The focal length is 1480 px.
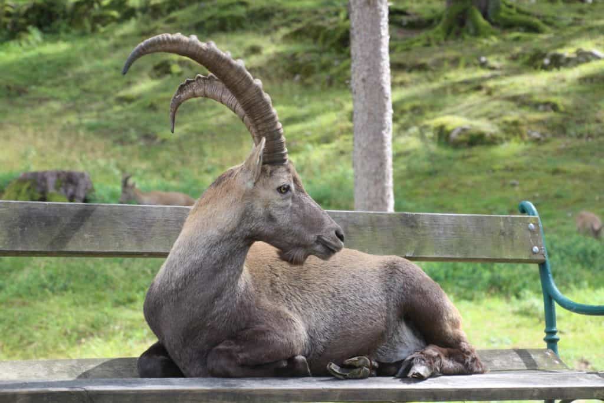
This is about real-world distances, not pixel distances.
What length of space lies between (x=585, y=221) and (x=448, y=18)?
2003 cm

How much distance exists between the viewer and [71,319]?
48.7 feet

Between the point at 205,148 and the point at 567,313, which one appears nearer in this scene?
the point at 567,313

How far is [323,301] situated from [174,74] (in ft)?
105

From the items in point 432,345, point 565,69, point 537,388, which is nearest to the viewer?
point 537,388

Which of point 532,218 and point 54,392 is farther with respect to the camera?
point 532,218

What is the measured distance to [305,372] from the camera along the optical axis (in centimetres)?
688

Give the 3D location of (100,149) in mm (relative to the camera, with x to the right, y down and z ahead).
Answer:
(-4240, -1093, 31219)

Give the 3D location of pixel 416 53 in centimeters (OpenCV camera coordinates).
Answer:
(309, -399, 4012)

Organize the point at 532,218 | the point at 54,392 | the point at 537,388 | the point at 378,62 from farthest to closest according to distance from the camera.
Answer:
1. the point at 378,62
2. the point at 532,218
3. the point at 537,388
4. the point at 54,392

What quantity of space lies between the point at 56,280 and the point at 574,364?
633 centimetres

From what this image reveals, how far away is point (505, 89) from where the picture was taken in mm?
34969

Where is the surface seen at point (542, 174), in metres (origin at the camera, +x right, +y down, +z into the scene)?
(4.59, -0.52, 28.25)

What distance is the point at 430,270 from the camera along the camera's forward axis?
18.7m

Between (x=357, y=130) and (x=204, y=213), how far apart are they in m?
7.23

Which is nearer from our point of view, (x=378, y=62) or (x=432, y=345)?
(x=432, y=345)

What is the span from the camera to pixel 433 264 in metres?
19.4

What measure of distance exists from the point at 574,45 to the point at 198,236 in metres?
33.3

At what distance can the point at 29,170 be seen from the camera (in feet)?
86.6

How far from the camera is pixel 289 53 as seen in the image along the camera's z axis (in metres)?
41.4

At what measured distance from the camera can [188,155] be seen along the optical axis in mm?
31031

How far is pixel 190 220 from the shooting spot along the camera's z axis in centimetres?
715

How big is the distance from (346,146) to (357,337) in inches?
952
